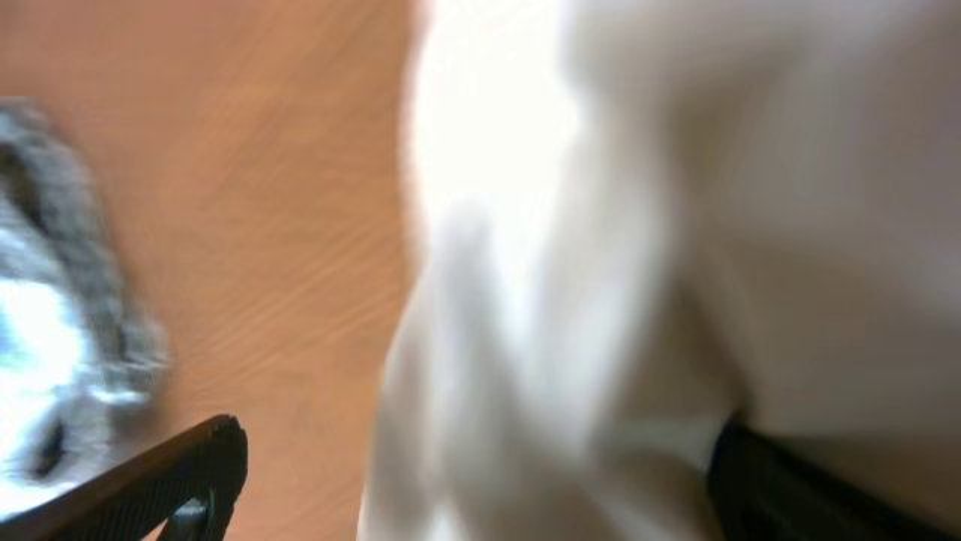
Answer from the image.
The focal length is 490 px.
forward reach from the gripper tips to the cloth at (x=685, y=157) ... 41 millimeters
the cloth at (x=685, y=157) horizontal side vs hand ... right
